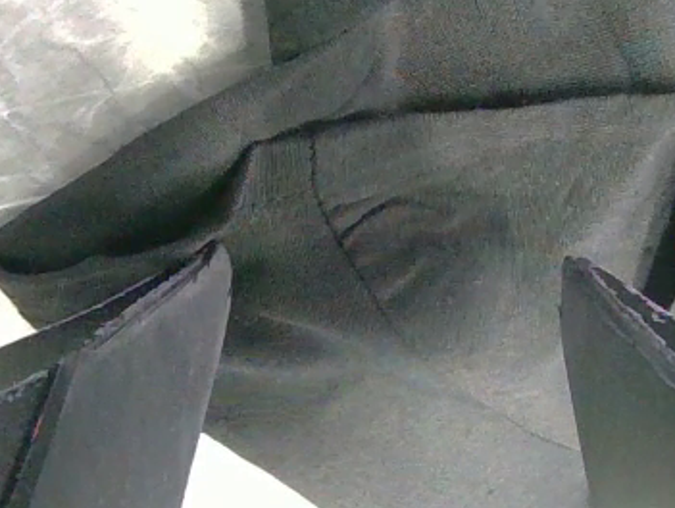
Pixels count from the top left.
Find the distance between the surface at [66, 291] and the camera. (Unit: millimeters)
~139 mm
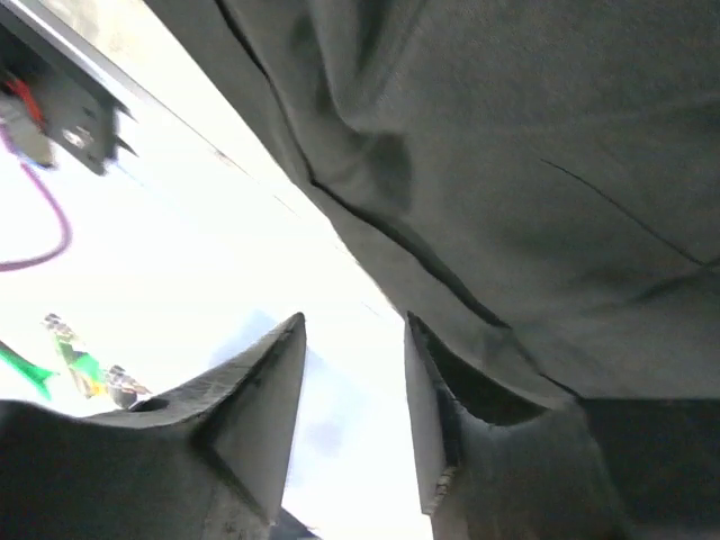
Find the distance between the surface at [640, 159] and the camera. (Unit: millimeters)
~140 mm
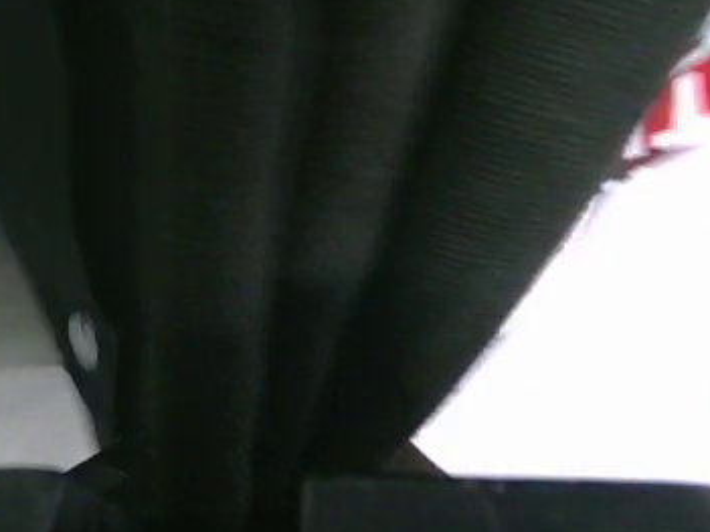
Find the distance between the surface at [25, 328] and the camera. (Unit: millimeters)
~215 mm
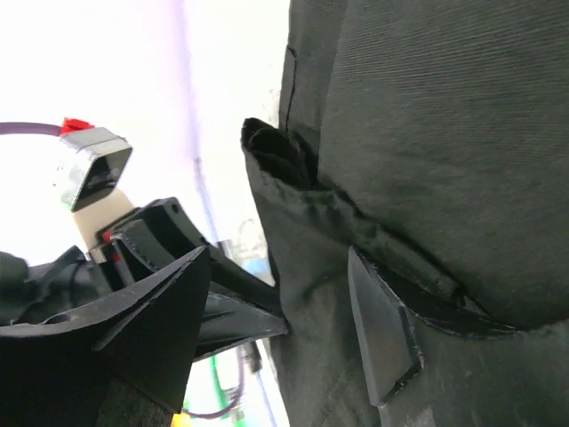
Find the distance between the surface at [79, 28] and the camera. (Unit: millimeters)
~453 mm
